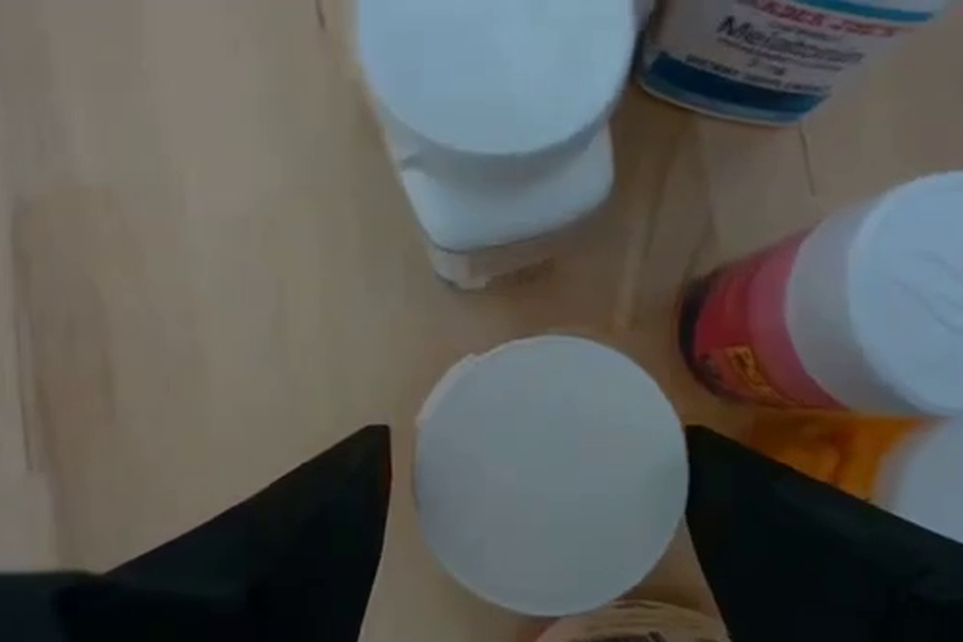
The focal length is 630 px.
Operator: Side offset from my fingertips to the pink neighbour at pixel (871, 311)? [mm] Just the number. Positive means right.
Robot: +47
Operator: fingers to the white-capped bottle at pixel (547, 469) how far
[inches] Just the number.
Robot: 0.6
